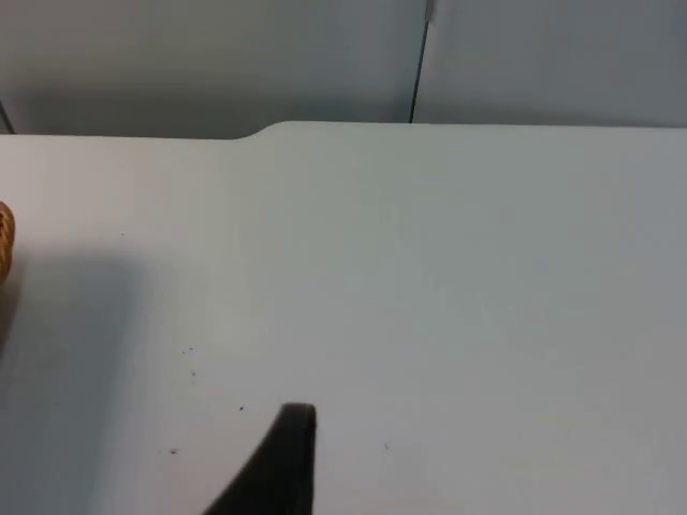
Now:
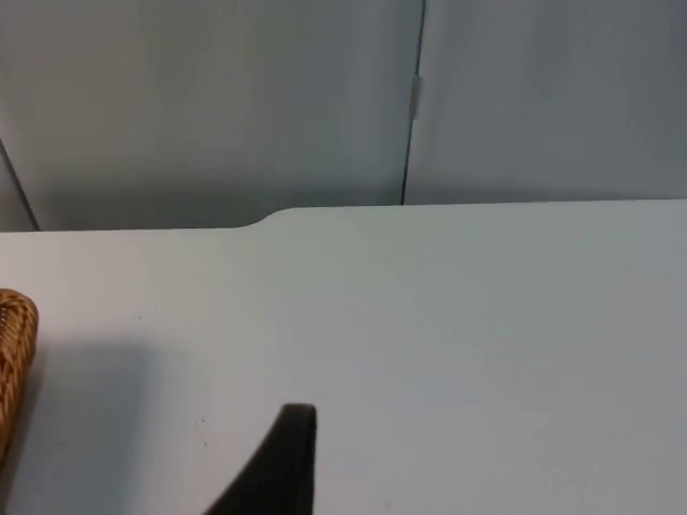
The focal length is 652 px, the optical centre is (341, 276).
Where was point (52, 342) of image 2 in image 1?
[30, 252]
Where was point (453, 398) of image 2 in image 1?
[456, 331]
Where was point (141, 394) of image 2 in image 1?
[125, 312]
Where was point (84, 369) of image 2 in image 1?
[64, 283]
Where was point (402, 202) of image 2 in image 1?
[410, 119]
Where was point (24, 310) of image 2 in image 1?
[0, 217]
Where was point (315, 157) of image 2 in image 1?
[318, 64]
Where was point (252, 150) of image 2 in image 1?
[250, 53]
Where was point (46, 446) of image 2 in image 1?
[23, 363]
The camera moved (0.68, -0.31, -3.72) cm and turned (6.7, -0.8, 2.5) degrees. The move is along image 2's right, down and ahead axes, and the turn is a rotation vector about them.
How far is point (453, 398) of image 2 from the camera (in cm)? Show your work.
In image 1: (456, 331)
Lens distortion: small
With the camera's turn undone = (456, 331) rotated by (-6.7, 0.8, -2.5) degrees = (471, 404)
Disparity in x = 471 - 453 = 18 px
Pixels from centre = 471 - 341 = 130 px
Depth = (focal length × move right - pixels from centre × move ahead) / disparity = (652 × 0.68 - 130 × (-3.72)) / 18 = (443.36 - (-483.6)) / 18 = 926.96 / 18 = 51.5 cm
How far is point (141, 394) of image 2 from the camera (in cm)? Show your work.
In image 1: (125, 312)
Lens distortion: small
With the camera's turn undone = (125, 312) rotated by (-6.7, 0.8, -2.5) degrees = (136, 398)
Disparity in x = 136 - 141 = -5 px, too small to triangulate
Depth ≈ 52.2 cm
